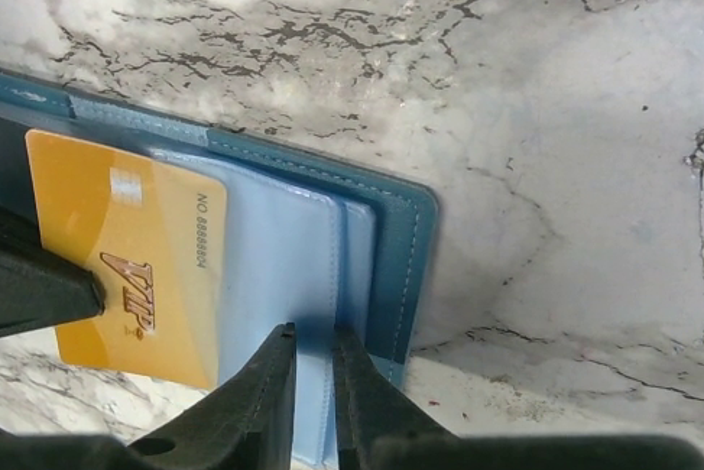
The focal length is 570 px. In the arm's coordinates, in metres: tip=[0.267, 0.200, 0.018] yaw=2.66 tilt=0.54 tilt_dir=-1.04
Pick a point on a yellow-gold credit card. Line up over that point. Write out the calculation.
Yellow-gold credit card: at (130, 217)
Going straight down, the gripper lands at: (317, 338)
Error right in the picture: about -0.051 m
Error up in the picture: about 0.027 m
Picture right, in the arm's axes = (cos(yaw), sin(yaw)) = (cos(2.66), sin(2.66)) = (-0.886, 0.463)
Picture up, in the arm's axes = (-sin(yaw), cos(yaw)) = (-0.463, -0.886)
Move = error right * picture right + error up * picture up = -0.051 * (-0.886, 0.463) + 0.027 * (-0.463, -0.886) = (0.033, -0.048) m
Goal = tip + move = (0.267, 0.200) + (0.033, -0.048) = (0.300, 0.152) m
Length of the move = sqrt(0.033^2 + (-0.048)^2) = 0.058 m
Lined up before the move (within 0.02 m)? 0.058 >= 0.02, so no
